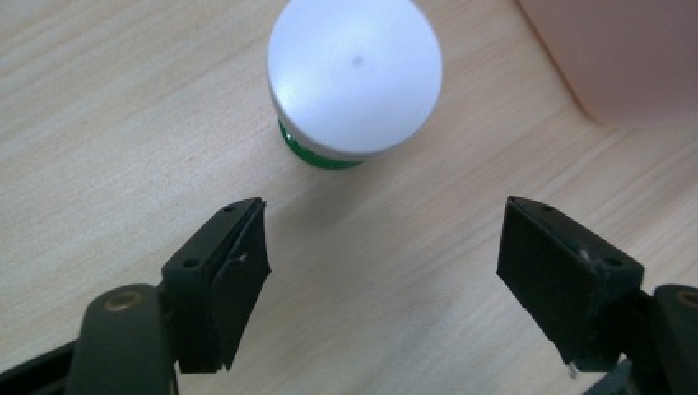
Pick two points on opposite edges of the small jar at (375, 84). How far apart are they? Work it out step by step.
Actual size ≈ 3.9 cm
Opposite edges: (269, 84), (440, 84)
Size in the image = 440 - 269 = 171 px
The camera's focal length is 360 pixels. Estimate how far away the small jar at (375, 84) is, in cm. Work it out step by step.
Distance from the camera = focal length * actual size / size in the image = 360 * 3.9 / 171 = 8.2 cm
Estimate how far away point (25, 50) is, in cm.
11.6
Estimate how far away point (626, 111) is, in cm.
13.0
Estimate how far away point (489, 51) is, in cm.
14.4
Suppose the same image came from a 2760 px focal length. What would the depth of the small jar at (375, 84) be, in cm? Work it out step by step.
Distance from the camera = focal length * actual size / size in the image = 2760 * 3.9 / 171 = 62.9 cm
